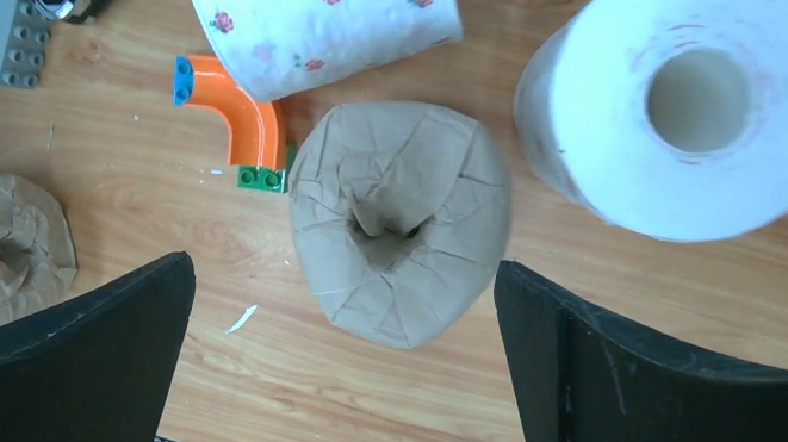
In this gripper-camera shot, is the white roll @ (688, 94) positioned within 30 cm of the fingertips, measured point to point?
yes
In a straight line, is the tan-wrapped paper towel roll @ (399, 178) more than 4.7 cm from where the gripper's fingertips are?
yes
